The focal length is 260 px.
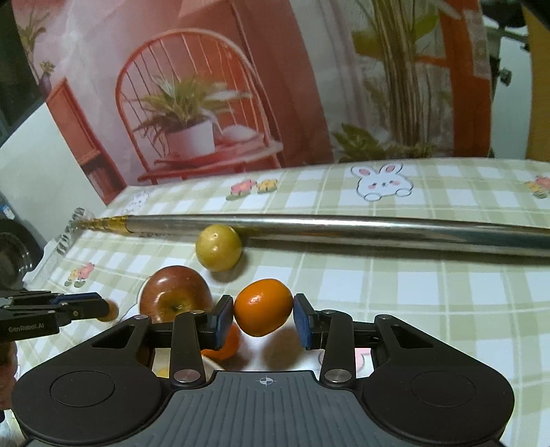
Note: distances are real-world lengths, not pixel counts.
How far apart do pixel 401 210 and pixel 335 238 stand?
0.299ft

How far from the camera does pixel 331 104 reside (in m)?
0.471

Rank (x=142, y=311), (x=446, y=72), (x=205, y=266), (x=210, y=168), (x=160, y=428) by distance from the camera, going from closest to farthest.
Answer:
(x=160, y=428) < (x=142, y=311) < (x=205, y=266) < (x=446, y=72) < (x=210, y=168)

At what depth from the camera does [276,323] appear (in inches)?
5.56

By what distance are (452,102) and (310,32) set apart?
1.038 feet

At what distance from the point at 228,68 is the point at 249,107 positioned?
102 millimetres

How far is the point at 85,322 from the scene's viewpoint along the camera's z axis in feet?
0.902

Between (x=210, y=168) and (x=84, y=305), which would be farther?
(x=210, y=168)

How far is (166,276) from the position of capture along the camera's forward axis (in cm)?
19.6

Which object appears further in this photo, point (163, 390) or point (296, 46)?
point (296, 46)

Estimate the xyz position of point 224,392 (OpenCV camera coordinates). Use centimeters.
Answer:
(-0.9, 3.5, 5.2)

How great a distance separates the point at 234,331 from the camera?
0.593ft

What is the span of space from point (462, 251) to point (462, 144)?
15.90 inches

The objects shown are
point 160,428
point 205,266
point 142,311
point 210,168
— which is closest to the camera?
point 160,428

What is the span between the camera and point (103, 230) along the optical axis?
0.453 m

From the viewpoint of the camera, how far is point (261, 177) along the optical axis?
15.67 inches

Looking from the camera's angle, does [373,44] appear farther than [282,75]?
No

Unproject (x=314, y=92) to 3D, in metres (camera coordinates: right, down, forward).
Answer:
(0.102, -0.305, 0.461)

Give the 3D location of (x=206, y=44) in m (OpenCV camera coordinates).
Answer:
(-0.124, -0.415, 0.417)

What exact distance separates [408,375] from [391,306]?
145 mm

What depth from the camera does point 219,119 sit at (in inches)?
21.82

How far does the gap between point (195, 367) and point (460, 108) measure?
1.977 feet

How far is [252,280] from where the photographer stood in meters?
0.249
